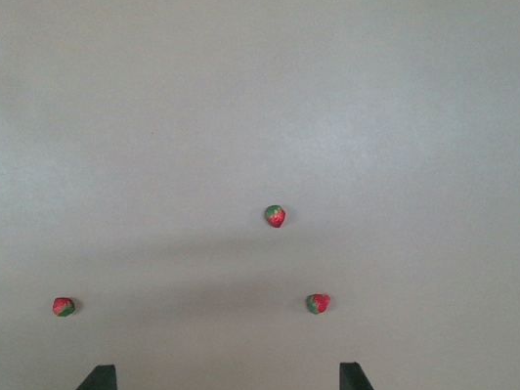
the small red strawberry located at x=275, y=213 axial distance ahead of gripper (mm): 438
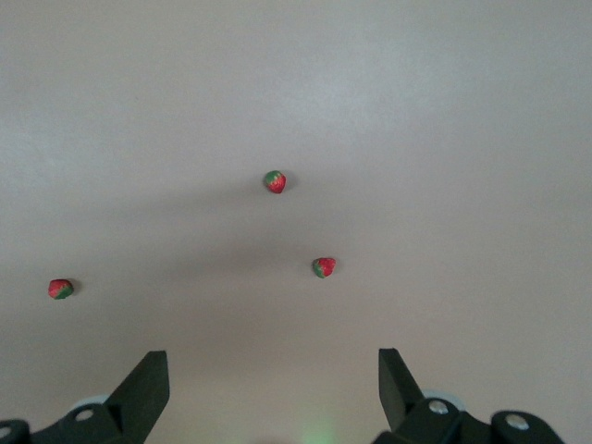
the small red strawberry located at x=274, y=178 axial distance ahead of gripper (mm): 388
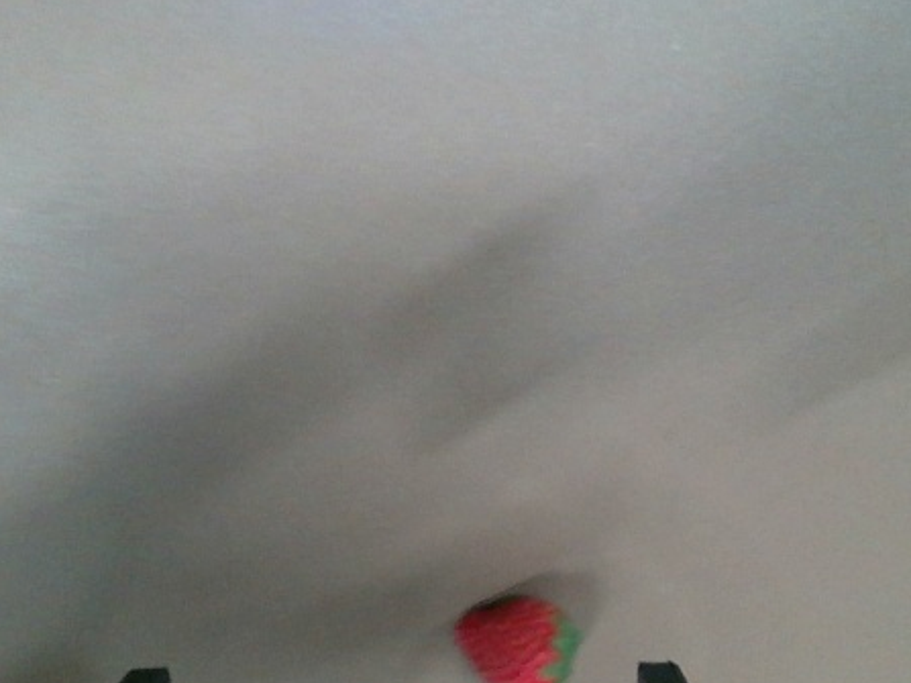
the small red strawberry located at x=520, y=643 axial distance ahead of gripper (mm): 67
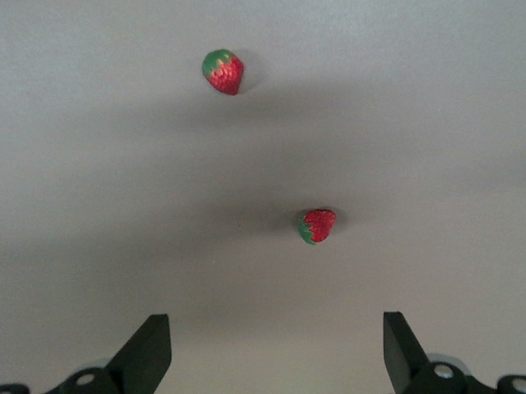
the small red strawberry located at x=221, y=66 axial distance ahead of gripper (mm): 136
